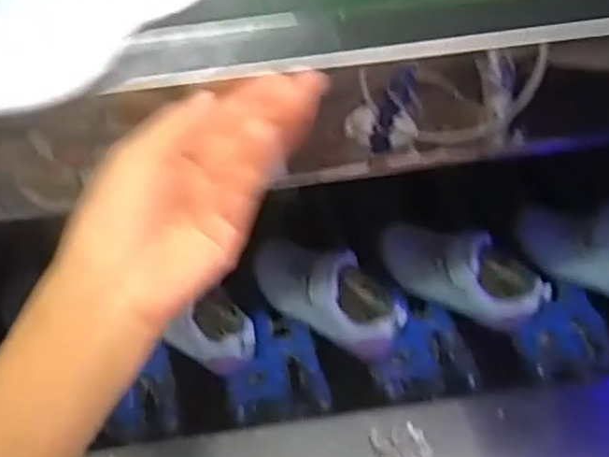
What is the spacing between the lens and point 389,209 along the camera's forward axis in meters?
0.839

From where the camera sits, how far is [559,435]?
0.611m

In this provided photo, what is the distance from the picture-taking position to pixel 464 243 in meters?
0.692

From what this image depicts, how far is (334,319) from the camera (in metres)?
0.660

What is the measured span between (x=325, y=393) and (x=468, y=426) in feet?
0.402

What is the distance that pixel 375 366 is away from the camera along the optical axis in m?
0.678

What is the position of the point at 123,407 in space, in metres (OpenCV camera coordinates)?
(-0.169, 0.165, 0.622)

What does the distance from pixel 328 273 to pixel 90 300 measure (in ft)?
1.310

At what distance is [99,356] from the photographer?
27.2 centimetres

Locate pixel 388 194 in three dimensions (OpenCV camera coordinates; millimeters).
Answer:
(90, -39, 833)

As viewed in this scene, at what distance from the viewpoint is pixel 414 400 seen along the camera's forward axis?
0.661 m

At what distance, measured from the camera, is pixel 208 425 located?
2.020 feet

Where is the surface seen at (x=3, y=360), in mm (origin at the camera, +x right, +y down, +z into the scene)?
(-128, 56, 276)

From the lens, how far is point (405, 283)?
28.72 inches
